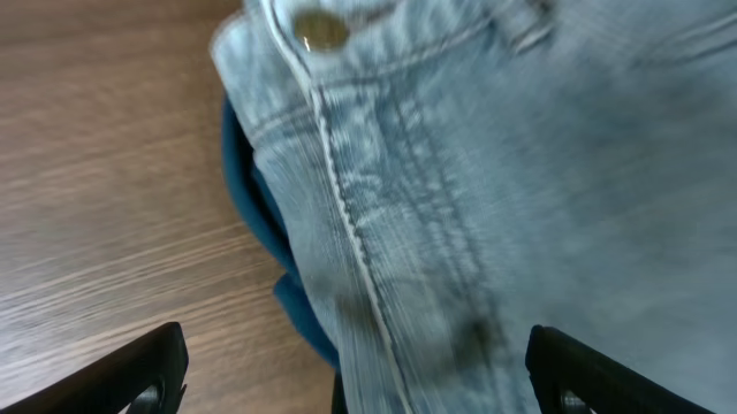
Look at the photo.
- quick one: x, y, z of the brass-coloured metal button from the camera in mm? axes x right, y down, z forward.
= (-14, -55, 115)
